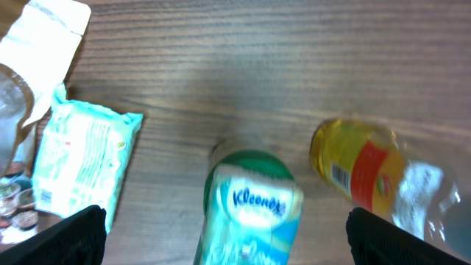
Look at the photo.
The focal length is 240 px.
The lateral shift required before the jaws line up with the bottle at pixel <381, 166> is 8.7 centimeters right.
Aligning the TCP with the tan Pantree snack bag at pixel <43, 24> requires a shift to the left.
Looking through the wrist camera, the vertical separation between the gripper's forward line and the tan Pantree snack bag at pixel <43, 24> is 7.0 centimeters up.
Projected onto the approach axis, the distance from the fingertips to the tan Pantree snack bag at pixel <43, 24> comes to 14.0 centimeters.
The forward distance from the fingertips along the tool axis to the bottle at pixel <381, 166> is 4.7 centimeters.
